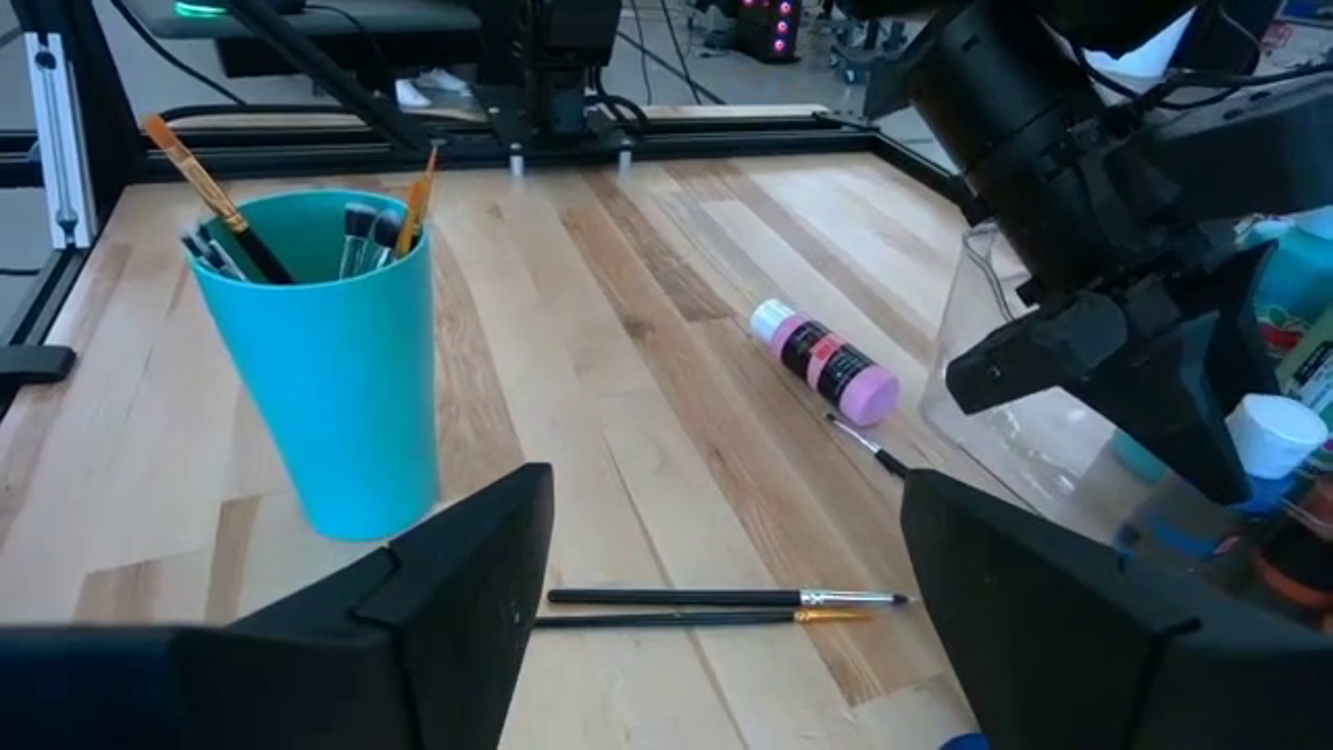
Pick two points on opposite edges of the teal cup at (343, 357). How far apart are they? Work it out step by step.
Real span ≈ 6.8 cm
Opposite edges: (254, 399), (432, 317)
Span in the image = √((432 − 254)² + (399 − 317)²) = 196 px
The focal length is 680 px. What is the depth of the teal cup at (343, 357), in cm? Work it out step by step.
Distance = focal length × real span ÷ span in the image = 680 × 6.8 ÷ 196 = 23.6 cm
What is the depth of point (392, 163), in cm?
59.8
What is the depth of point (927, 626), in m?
0.285
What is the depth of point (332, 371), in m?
0.233
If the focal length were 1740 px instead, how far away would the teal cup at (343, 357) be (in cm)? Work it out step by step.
Distance = focal length × real span ÷ span in the image = 1740 × 6.8 ÷ 196 = 60.4 cm
